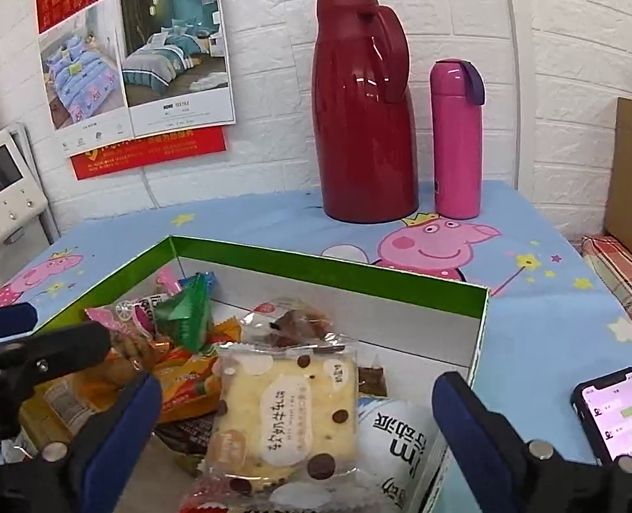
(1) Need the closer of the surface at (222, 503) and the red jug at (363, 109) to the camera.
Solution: The surface at (222, 503)
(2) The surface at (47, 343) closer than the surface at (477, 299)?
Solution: Yep
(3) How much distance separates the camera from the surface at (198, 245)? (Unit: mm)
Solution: 302 mm
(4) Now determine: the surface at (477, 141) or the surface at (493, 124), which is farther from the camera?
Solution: The surface at (493, 124)
